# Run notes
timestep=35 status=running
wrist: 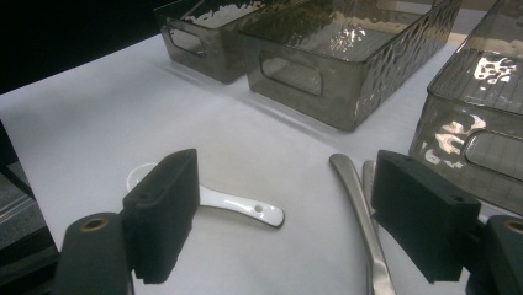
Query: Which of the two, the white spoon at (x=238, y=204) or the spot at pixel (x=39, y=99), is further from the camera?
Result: spot at pixel (x=39, y=99)
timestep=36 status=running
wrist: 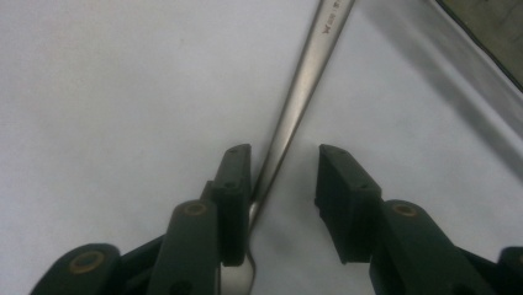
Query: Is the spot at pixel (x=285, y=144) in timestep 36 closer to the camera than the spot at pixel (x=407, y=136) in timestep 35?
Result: Yes.
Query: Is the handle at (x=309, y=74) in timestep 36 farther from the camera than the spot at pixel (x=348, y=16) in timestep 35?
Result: No.
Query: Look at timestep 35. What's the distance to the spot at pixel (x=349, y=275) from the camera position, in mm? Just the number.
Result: 173
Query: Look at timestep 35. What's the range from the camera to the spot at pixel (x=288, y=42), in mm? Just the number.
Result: 366
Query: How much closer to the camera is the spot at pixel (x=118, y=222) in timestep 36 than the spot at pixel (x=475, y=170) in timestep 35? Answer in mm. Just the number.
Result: 67
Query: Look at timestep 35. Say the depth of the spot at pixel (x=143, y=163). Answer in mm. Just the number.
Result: 273
